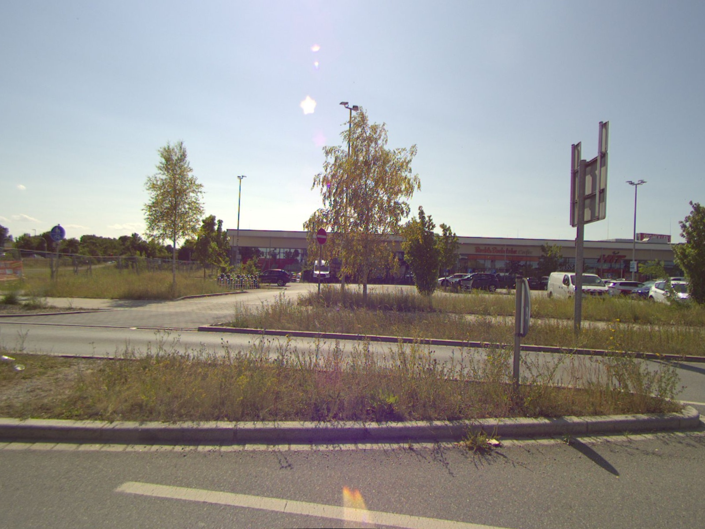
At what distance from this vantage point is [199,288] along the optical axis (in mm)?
22572

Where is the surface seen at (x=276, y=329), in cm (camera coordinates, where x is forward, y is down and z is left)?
(961, 138, 171)

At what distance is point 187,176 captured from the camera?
19642 mm

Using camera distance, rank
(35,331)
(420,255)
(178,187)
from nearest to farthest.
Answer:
(35,331) < (178,187) < (420,255)

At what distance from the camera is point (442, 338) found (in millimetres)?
9267

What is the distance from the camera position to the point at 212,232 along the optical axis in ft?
127

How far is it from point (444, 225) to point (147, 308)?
3073 cm

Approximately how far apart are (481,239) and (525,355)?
176 feet

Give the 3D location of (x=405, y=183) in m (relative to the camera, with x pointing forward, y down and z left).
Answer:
(17.67, -3.15, -2.14)

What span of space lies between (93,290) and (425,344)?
13.5 m

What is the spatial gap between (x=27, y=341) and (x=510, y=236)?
5874cm

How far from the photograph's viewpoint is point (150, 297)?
15.8 m

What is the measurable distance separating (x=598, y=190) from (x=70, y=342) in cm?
1104

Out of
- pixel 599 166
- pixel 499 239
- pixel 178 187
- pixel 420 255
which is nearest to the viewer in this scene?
pixel 599 166

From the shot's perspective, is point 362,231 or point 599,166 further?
point 362,231

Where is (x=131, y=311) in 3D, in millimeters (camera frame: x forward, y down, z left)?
(12026, 1270, 6281)

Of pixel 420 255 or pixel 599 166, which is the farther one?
pixel 420 255

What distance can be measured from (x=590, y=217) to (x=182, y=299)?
13079mm

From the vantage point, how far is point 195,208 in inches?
768

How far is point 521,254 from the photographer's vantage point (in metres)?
63.9

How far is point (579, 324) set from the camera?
11478mm

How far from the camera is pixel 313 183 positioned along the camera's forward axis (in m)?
18.7

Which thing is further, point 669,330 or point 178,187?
point 178,187
